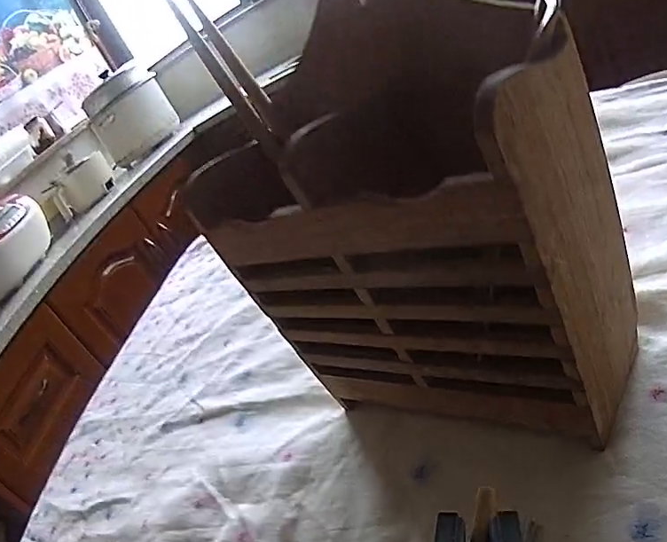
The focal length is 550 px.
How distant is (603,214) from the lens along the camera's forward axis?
16.8cm

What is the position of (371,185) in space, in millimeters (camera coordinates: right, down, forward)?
(12, -29, 183)

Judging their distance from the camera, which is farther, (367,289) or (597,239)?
(367,289)

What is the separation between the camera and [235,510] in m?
0.26

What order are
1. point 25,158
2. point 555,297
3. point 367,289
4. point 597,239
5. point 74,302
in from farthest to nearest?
point 25,158 > point 74,302 > point 367,289 > point 597,239 > point 555,297

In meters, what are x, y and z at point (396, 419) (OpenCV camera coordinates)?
(0.028, 0.068, 0.246)

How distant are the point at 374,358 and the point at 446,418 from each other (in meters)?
0.04

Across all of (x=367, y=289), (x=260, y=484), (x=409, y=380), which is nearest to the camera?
(x=367, y=289)

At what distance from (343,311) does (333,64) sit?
10.0cm

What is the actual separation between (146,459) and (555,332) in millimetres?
293

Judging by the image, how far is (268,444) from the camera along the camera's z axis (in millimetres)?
281

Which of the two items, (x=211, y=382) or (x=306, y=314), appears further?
(x=211, y=382)

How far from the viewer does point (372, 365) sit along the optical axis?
22.7 centimetres

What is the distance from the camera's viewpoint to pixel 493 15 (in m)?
0.16

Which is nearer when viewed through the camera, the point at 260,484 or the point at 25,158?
the point at 260,484

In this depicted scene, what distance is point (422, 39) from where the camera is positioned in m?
0.18

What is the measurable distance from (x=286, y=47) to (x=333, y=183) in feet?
6.32

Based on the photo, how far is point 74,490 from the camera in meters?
0.38

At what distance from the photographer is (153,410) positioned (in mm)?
390

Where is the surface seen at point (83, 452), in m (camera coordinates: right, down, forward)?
(-0.220, 0.138, 0.415)

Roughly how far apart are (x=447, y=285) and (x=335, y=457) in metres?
0.12

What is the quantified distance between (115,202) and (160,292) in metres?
0.78

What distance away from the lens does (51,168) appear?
5.696ft
